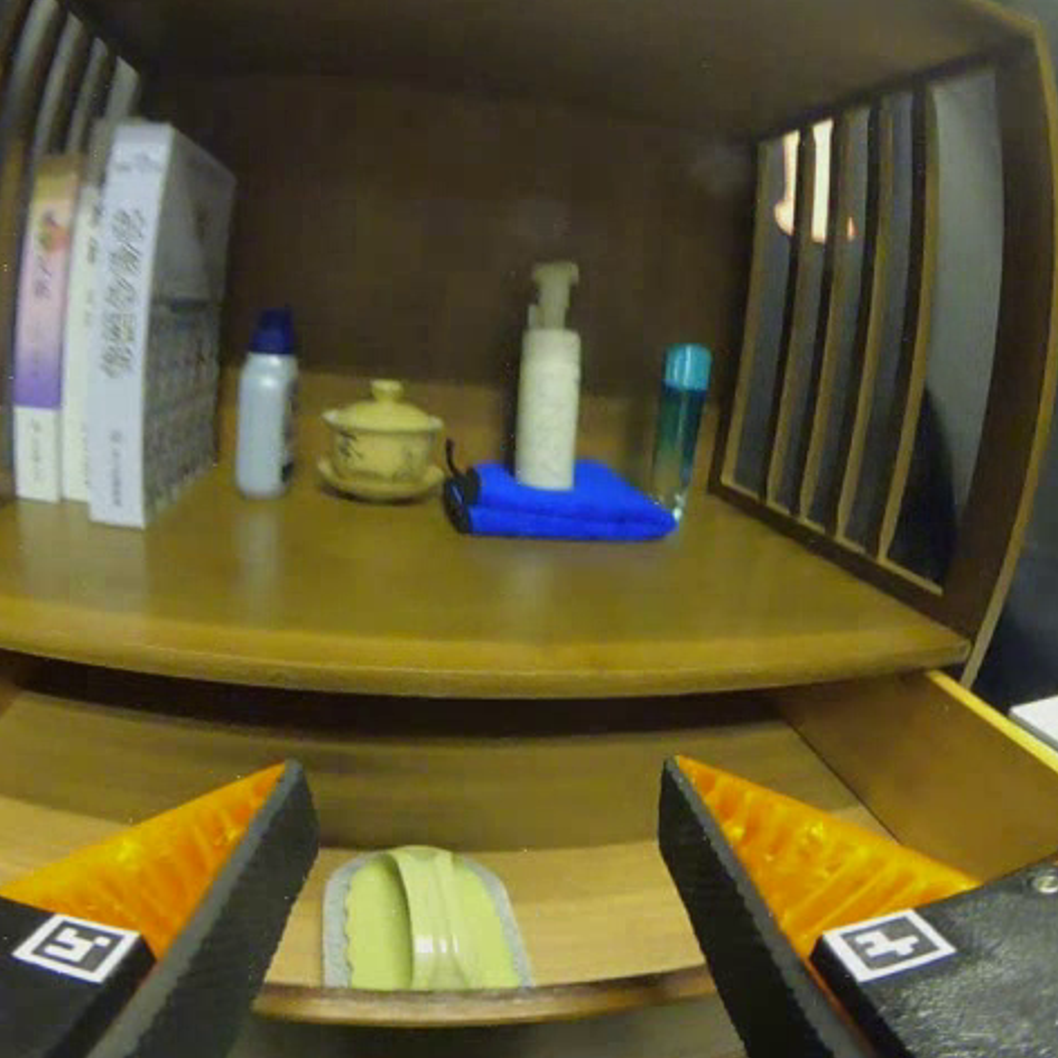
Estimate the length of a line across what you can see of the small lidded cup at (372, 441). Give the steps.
Actual span: about 7.6 cm
Endpoints: (325, 439), (441, 444)
Span in the image = sqrt((441 - 325)^2 + (444 - 439)^2) = 116 px
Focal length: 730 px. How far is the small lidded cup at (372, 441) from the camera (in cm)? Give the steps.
Depth = focal length * actual span / span in the image = 730 * 7.6 / 116 = 47.8 cm
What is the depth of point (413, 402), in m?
0.58
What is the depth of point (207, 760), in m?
0.32
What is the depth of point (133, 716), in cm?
34.2
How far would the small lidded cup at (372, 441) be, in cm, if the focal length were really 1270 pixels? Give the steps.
Depth = focal length * actual span / span in the image = 1270 * 7.6 / 116 = 83.2 cm
